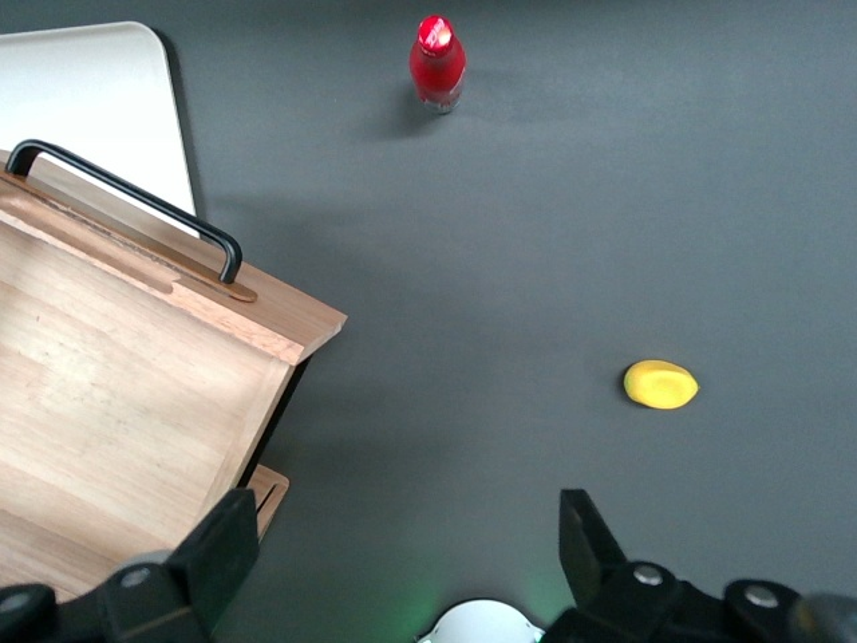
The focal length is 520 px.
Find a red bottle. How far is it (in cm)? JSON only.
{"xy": [438, 60], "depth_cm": 42.4}
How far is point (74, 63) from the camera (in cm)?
57.4
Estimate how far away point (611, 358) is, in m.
0.635
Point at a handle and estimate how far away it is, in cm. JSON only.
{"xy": [24, 153], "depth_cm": 34.5}
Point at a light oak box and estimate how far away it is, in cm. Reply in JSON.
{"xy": [143, 374], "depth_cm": 43.2}
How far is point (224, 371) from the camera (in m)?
0.429
